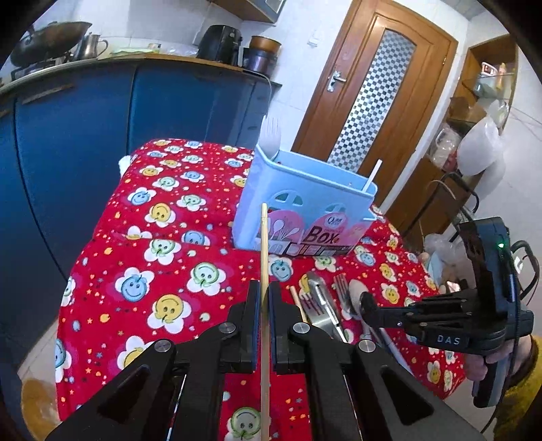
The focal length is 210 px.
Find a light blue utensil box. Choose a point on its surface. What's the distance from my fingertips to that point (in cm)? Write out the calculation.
Where the fingertips would meet: pixel (266, 287), depth ≈ 13.1 cm
Light blue utensil box: pixel (305, 200), depth ≈ 21.5 cm
Ahead = object depth − fingertip depth = 21.5 − 13.1 = 8.4 cm
Right of the fingertips ≈ 4.0 cm
Down from the fingertips ≈ -6.8 cm
Straight-line distance = √(ahead² + right² + down²) = √(8.4² + 4.0² + (-6.8)²) = 11.5 cm
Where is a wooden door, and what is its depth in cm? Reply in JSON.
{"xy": [372, 101], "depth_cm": 115.6}
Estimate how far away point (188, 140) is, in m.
0.434
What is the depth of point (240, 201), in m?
0.258
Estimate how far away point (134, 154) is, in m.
0.384
